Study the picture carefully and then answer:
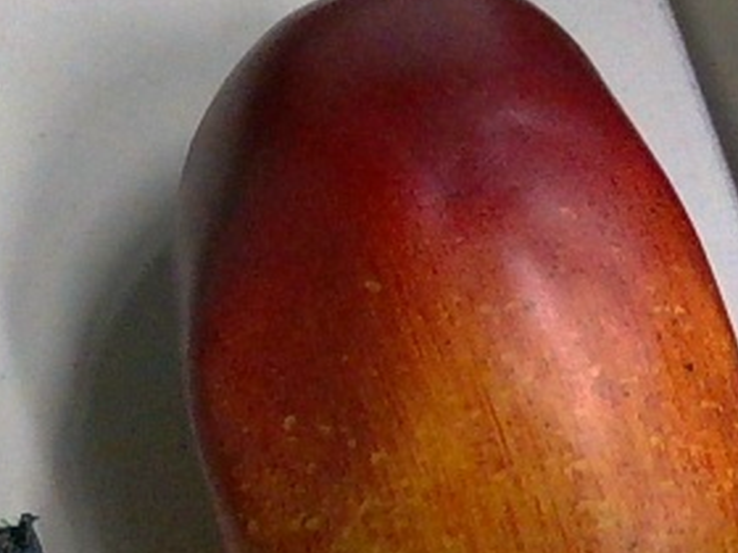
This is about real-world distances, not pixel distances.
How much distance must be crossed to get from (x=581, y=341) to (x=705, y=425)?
1.4 cm

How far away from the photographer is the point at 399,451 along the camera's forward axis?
0.283 ft

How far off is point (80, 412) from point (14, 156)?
0.039m

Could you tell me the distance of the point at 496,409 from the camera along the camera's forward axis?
0.086 m

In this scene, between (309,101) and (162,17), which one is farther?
(162,17)

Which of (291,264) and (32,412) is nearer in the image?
(291,264)

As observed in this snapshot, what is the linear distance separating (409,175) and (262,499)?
0.031 m

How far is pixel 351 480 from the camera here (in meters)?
0.088

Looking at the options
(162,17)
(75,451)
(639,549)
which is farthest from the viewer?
(162,17)

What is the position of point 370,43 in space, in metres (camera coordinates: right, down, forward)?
(0.000, -0.023, 0.106)

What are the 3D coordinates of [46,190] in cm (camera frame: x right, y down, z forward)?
(-4.5, -1.2, 15.0)

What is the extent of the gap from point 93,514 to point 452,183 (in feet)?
0.231

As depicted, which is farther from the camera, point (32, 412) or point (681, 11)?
point (681, 11)

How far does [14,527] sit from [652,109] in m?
0.114

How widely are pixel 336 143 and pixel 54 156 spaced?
6.8 cm

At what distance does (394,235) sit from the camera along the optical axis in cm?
9.3

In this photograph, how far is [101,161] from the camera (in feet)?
0.500

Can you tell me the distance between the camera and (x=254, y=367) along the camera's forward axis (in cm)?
9.1

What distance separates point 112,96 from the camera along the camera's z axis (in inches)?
6.14

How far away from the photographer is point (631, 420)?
0.088 meters

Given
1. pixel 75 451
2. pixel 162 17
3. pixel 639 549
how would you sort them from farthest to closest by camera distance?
pixel 162 17 → pixel 75 451 → pixel 639 549

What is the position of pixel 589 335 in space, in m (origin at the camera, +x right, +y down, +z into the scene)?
(0.019, 0.005, 0.090)

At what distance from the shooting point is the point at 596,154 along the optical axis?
102mm
